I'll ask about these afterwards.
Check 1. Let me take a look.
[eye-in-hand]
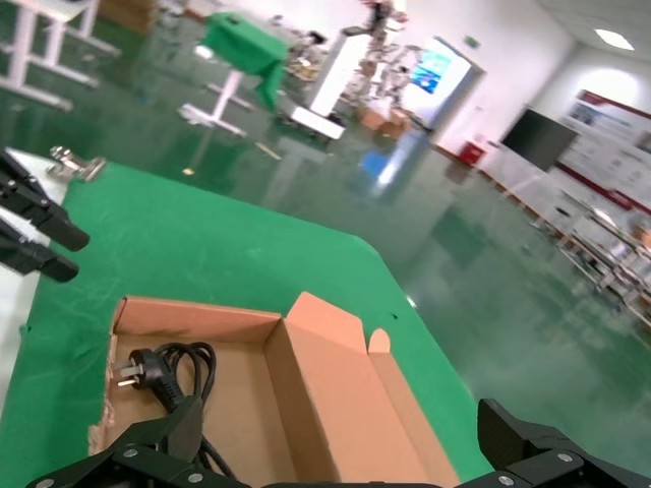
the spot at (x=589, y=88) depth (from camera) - 6.42 m.
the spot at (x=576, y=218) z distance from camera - 5.68 m.
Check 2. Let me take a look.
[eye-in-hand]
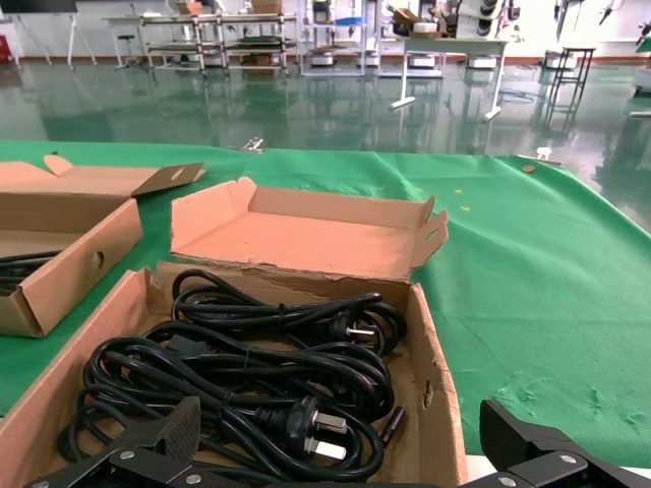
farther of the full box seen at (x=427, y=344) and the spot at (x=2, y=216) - The spot at (x=2, y=216).
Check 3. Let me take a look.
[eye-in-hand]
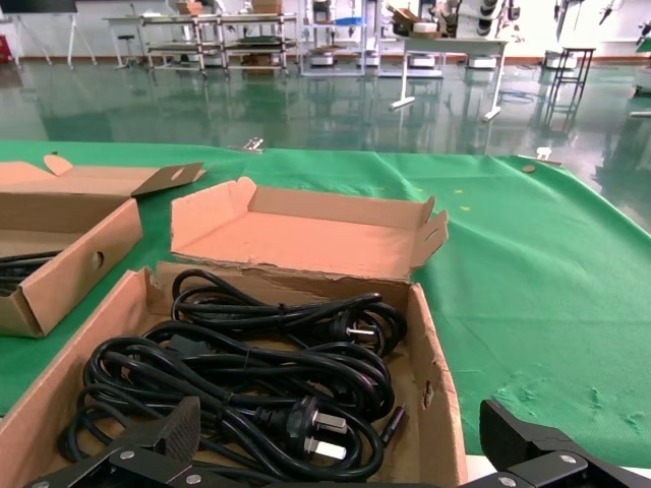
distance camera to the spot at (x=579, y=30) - 4.60 m.
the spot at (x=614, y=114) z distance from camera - 3.70 m.
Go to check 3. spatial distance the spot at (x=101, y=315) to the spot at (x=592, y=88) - 5.43 m.
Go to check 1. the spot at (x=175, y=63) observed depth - 4.66 m.
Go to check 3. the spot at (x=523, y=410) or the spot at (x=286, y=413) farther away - The spot at (x=523, y=410).
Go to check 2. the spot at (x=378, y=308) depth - 0.31 m.
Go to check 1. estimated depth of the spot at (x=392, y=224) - 3.69 m.
